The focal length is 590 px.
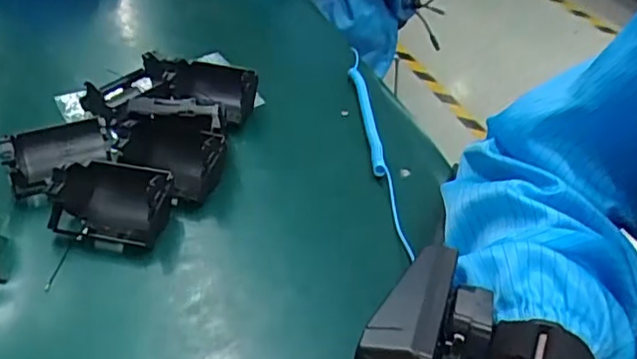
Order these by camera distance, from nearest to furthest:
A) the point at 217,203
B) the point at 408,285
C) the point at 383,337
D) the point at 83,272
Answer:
the point at 383,337
the point at 408,285
the point at 83,272
the point at 217,203

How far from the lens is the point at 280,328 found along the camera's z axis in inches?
13.28

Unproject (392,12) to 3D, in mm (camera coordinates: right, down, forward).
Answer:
(130, -292, 1030)

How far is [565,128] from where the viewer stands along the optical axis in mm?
298

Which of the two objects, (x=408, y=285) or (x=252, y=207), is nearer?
(x=408, y=285)

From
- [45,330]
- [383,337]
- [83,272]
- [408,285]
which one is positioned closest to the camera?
[383,337]

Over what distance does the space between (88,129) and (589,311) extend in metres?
0.37

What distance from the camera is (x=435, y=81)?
1.89 metres

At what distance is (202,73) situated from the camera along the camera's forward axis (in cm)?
50.1

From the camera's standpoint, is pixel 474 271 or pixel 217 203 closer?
pixel 474 271

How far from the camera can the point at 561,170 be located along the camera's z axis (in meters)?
0.30

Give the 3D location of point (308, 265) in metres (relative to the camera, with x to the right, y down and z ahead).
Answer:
(-0.006, 0.055, 0.375)

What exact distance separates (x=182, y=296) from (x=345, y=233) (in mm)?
116

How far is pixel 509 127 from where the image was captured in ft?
1.07

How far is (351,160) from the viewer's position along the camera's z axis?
448 mm

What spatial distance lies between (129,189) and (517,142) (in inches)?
9.97

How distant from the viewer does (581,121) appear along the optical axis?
29.4cm

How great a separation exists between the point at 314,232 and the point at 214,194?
7.7 cm

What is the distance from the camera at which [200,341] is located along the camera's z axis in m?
0.33

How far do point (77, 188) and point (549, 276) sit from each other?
299 mm

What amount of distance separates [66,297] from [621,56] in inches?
13.13

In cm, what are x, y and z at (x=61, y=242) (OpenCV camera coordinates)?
(-16.8, 4.1, 38.4)
